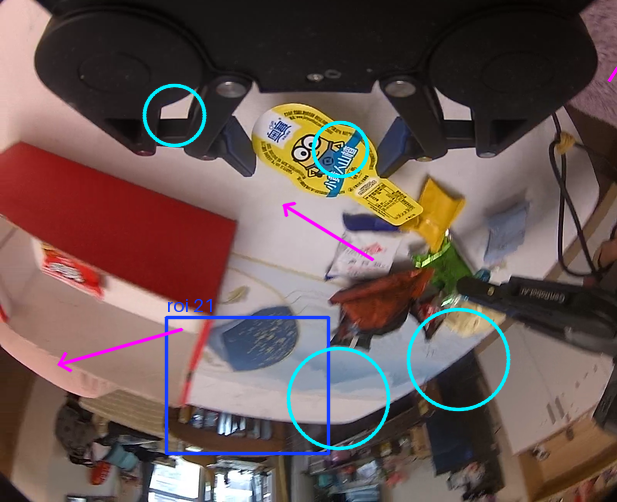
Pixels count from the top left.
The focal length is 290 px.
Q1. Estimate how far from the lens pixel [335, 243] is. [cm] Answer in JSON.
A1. {"answer_cm": 27.8}

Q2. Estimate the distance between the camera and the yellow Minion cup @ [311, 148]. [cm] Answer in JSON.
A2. {"answer_cm": 13.9}

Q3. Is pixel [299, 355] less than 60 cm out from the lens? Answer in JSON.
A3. {"answer": true}

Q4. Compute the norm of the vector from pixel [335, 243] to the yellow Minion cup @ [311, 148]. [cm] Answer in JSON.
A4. {"answer_cm": 14.9}

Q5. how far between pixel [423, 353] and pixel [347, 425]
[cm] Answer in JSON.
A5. {"answer_cm": 318.8}

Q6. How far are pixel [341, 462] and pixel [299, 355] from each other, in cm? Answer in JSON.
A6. {"answer_cm": 372.2}

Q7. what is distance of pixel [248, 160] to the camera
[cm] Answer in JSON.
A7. {"answer_cm": 12.6}

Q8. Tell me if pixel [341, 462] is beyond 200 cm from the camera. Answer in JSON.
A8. {"answer": true}

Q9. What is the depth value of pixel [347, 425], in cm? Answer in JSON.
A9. {"answer_cm": 287.9}

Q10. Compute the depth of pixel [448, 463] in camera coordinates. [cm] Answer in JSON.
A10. {"answer_cm": 156.3}

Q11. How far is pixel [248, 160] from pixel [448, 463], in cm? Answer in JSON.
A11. {"answer_cm": 256.3}

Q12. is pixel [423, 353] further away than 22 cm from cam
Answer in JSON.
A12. {"answer": true}

